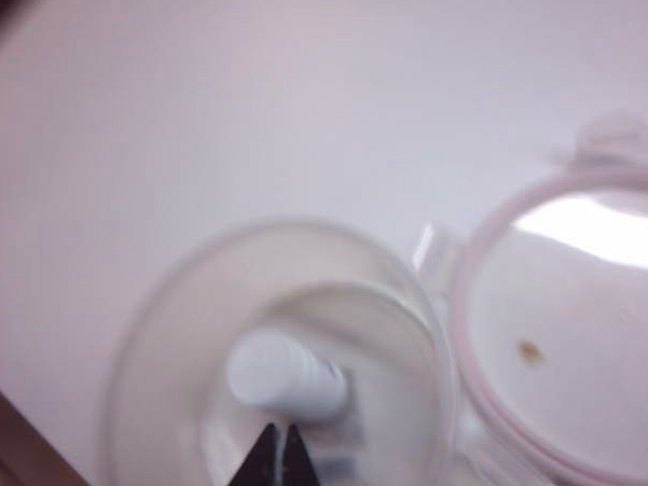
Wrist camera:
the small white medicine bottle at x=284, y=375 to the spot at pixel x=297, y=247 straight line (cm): 12.0
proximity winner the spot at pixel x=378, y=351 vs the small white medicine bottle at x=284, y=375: small white medicine bottle at x=284, y=375
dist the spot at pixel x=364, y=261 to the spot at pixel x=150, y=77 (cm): 30.1
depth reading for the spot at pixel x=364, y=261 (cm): 28.6
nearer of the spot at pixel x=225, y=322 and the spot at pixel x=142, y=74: spot at pixel x=225, y=322
